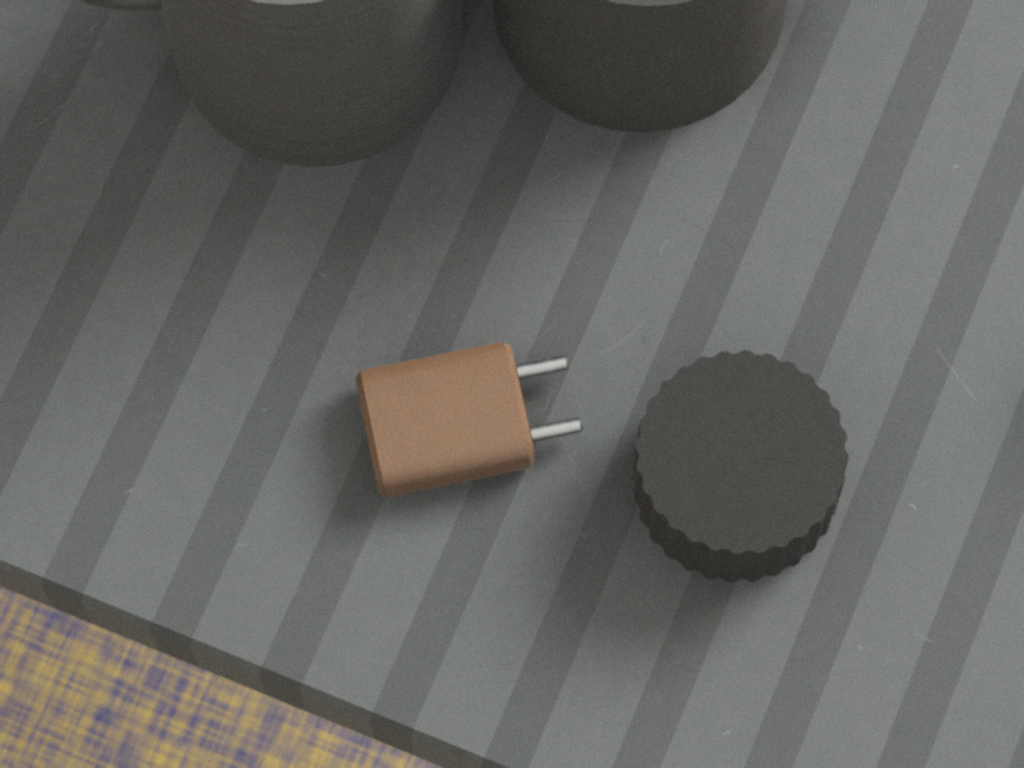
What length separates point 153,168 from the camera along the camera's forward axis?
39.19 inches

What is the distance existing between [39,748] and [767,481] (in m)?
0.854

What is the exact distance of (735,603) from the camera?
953 mm

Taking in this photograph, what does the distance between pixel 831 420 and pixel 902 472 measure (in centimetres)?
3.9

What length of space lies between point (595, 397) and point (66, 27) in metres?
0.195

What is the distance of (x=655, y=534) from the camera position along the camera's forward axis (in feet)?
3.119

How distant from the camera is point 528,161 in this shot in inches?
39.18

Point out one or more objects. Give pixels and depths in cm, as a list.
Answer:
- charger [452, 418]: 95.4 cm

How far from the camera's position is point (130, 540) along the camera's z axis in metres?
0.960

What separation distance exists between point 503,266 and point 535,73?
2.25 inches

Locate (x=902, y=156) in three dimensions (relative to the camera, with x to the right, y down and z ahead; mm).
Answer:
(114, -67, 995)

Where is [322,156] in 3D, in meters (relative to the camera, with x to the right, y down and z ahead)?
(-0.055, -0.066, 0.988)

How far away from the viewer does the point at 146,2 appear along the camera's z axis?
0.980 metres

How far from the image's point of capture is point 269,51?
0.917 meters

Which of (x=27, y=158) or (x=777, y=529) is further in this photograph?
(x=27, y=158)

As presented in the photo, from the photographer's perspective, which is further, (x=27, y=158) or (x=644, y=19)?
(x=27, y=158)

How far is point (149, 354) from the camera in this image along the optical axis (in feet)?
3.207
